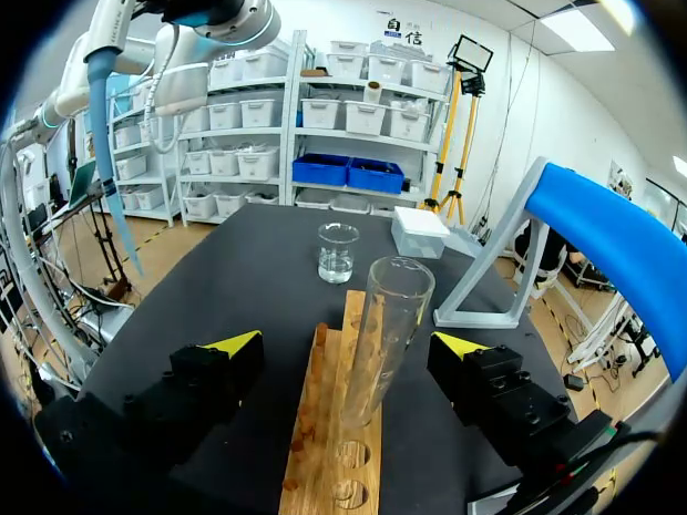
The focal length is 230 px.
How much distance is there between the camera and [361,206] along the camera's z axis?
6.555 feet

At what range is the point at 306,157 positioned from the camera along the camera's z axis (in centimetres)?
198.2

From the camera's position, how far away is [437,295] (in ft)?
1.264

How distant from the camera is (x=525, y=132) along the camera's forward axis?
5.545 feet

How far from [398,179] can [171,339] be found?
1679 millimetres

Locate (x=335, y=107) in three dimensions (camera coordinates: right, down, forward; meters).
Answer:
(-0.066, -1.093, 1.462)

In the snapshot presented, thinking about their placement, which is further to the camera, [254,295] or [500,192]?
[500,192]

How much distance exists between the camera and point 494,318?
0.318 m

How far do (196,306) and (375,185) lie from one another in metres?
1.571

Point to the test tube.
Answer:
[387,327]

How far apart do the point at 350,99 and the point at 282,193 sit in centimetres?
104.6

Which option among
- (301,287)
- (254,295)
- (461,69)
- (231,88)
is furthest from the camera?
(231,88)

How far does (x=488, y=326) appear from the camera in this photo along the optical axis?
1.029 feet

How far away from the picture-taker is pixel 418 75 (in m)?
1.239

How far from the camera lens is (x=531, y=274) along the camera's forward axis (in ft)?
0.848

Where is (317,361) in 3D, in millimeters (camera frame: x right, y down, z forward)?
(-28, 112, 234)

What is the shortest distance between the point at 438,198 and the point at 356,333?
2.306 meters
